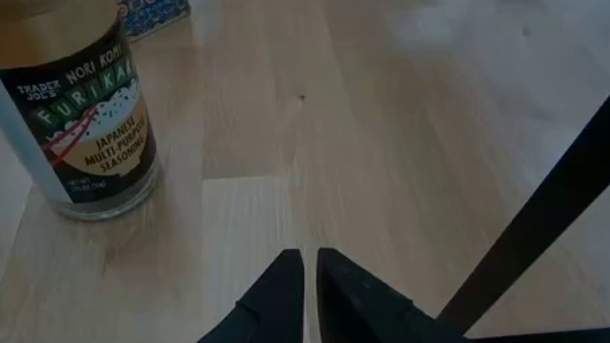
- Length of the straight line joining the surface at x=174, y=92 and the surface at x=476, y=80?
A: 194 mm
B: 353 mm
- A: 194 mm
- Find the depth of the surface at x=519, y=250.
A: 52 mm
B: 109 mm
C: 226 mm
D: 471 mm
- B: 109 mm
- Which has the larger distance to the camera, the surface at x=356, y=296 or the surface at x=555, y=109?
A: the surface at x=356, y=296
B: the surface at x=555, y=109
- B: the surface at x=555, y=109
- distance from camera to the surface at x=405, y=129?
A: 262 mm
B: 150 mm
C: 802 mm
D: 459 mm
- A: 262 mm
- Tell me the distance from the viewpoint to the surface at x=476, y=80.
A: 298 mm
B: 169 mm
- A: 298 mm
